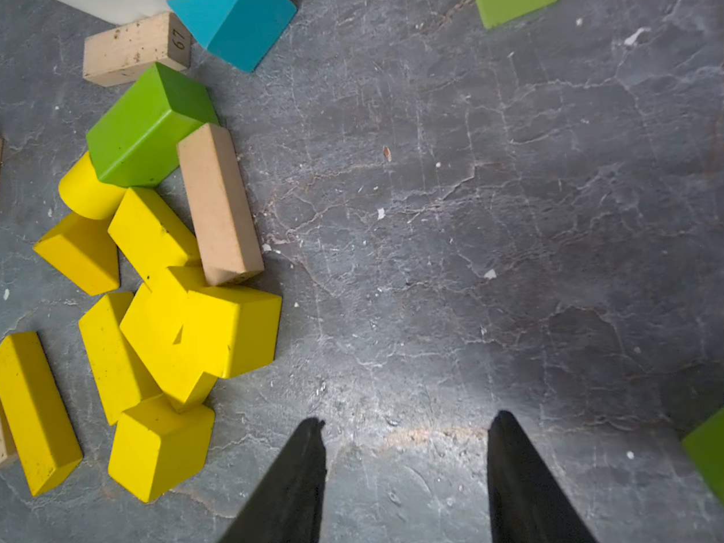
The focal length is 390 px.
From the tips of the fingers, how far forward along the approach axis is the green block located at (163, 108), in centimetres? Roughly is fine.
13 centimetres
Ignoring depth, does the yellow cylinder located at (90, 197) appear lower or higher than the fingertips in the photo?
higher
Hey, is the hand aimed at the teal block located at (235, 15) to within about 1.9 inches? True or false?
false
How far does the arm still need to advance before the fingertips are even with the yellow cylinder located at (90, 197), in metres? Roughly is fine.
0.13 metres
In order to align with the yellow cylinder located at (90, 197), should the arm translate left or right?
left
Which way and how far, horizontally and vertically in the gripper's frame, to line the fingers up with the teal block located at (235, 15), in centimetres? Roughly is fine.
left 8 centimetres and up 9 centimetres
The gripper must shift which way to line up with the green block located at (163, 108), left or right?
left
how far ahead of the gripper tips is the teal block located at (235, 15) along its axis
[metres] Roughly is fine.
0.13 metres
